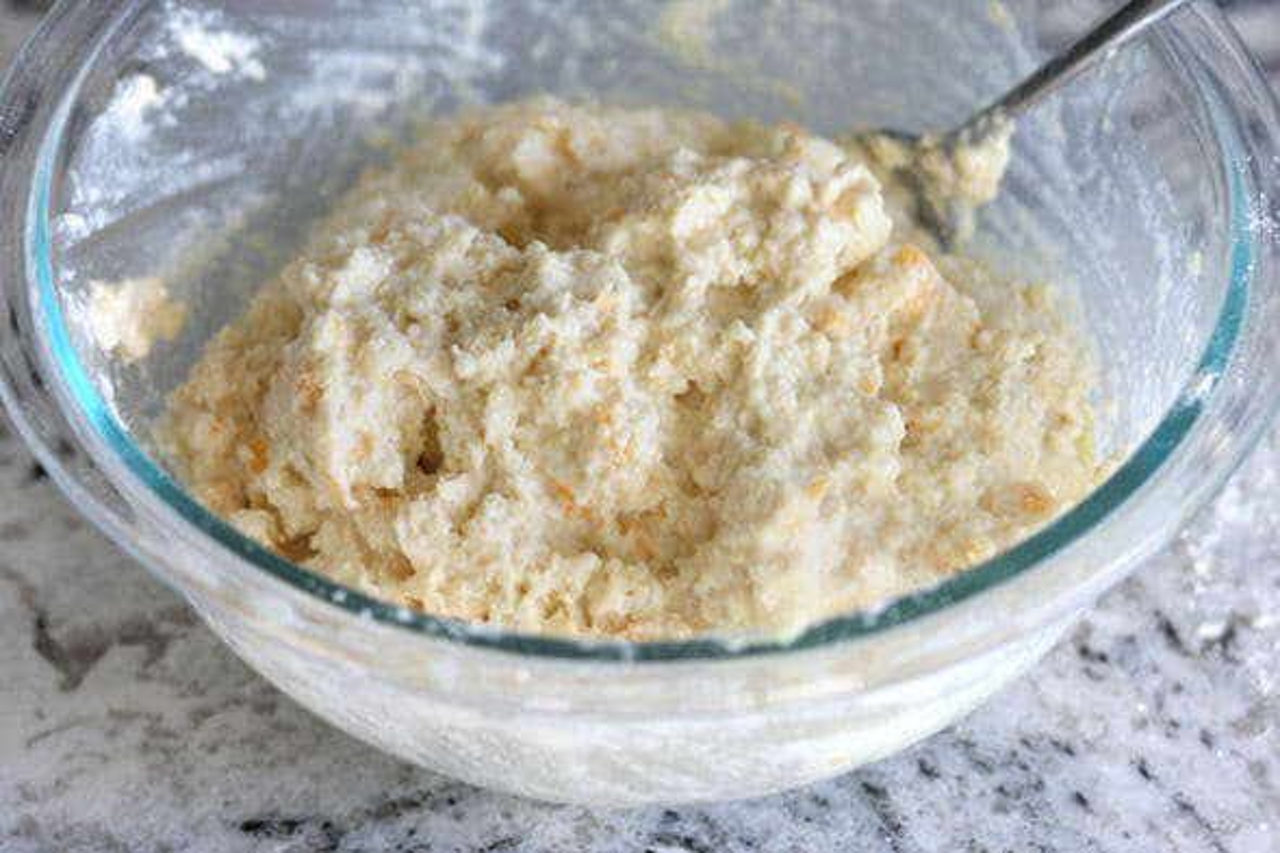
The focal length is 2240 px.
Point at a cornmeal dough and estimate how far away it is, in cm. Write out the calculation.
Pixel: (634, 385)
Edge pixels: (192, 378), (1083, 391)
Apparent span = √((1083 − 192)² + (391 − 378)²) = 891 px
True span ≈ 16.5 cm
Distance from the camera = focal length × true span / apparent span = 2240 × 16.5 / 891 = 41.5 cm
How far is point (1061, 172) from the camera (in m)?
0.493
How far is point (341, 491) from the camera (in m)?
0.407
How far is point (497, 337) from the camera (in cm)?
40.8
